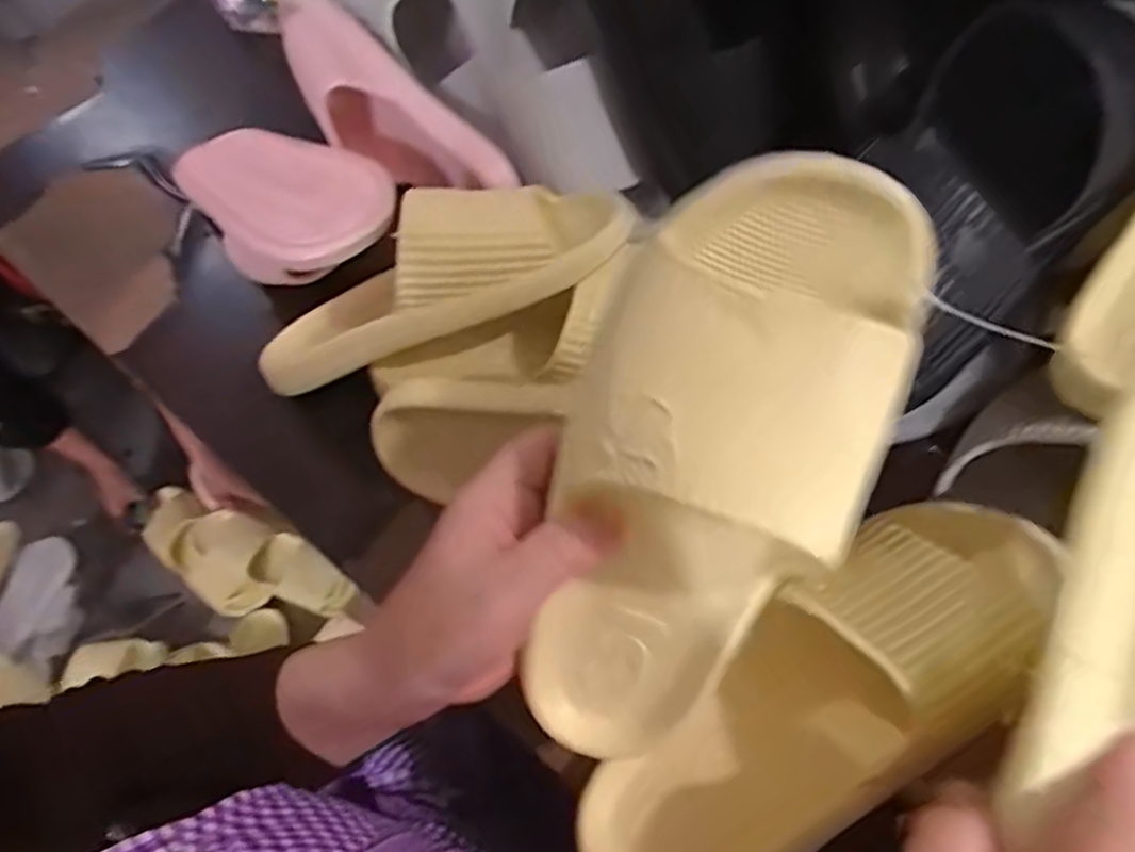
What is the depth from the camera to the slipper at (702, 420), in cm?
25.7
